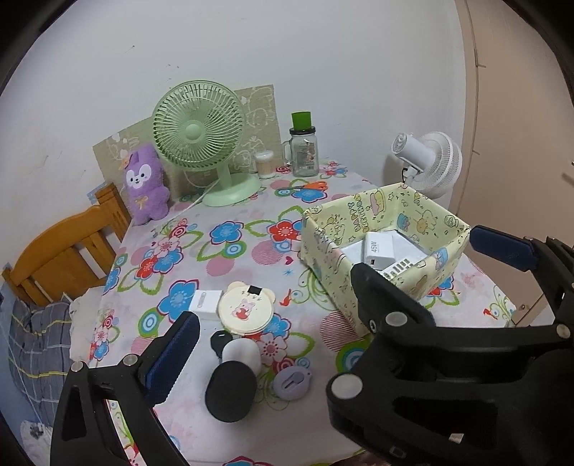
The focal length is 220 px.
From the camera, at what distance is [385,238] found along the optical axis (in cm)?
32.4

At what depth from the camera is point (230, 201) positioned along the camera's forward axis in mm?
541

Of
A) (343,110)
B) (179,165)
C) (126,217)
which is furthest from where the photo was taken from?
(343,110)

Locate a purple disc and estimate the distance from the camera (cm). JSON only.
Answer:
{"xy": [292, 384], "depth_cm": 20.8}

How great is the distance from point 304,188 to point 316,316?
0.37 m

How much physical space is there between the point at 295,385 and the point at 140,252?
1.489 feet

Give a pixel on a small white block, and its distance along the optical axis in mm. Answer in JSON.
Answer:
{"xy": [205, 303], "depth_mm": 287}

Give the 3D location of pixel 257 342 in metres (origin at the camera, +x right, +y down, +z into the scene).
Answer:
(-0.041, 0.117, 0.261)

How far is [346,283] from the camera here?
0.22 m

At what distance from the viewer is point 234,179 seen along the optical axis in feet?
1.99

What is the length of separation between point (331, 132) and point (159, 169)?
0.57 meters

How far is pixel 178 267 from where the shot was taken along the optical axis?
1.269ft

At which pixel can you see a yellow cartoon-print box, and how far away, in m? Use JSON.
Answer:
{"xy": [319, 251], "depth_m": 0.268}

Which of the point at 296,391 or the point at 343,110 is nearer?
the point at 296,391

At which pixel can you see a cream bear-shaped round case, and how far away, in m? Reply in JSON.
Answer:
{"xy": [246, 310], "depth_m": 0.280}

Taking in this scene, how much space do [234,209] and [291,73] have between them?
0.47 m

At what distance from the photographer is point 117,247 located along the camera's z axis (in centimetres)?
63.6

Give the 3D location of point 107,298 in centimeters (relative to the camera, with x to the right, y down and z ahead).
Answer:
(-38.4, 10.1, 33.8)

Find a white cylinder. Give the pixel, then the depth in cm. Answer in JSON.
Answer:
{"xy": [242, 353], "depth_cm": 23.1}

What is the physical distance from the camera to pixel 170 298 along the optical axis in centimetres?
32.9

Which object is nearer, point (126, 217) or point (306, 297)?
point (306, 297)

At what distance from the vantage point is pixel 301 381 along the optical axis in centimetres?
20.9
